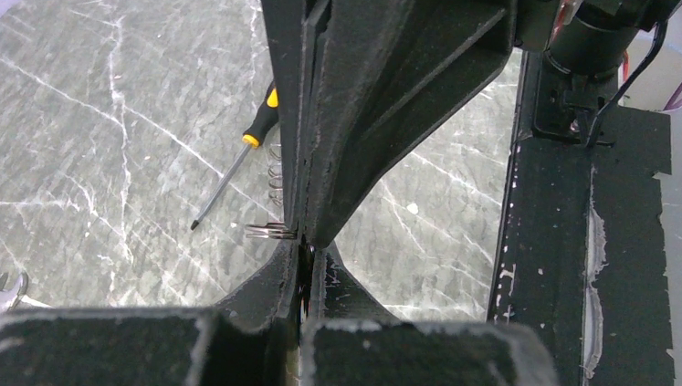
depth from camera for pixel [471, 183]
Approximately 35.3 cm.
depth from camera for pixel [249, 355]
Approximately 4.4 cm.
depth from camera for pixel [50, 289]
Approximately 34.1 cm.
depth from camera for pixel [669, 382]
Approximately 26.5 cm.
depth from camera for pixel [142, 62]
Approximately 47.4 cm.
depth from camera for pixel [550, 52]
Approximately 38.8 cm.
